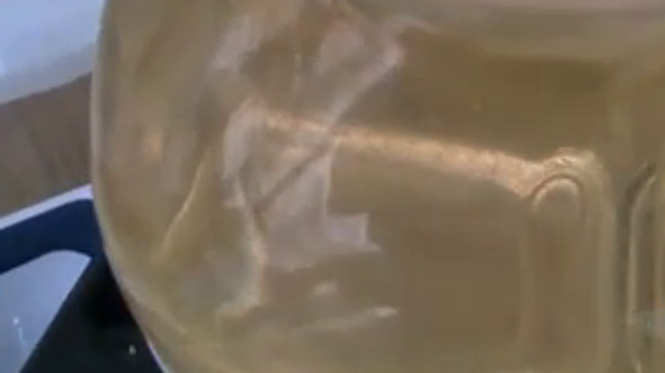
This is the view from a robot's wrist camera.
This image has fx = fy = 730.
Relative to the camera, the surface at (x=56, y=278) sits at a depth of eight inches.
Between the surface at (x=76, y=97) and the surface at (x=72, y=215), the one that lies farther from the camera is the surface at (x=76, y=97).
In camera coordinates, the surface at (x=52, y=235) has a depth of eight inches.
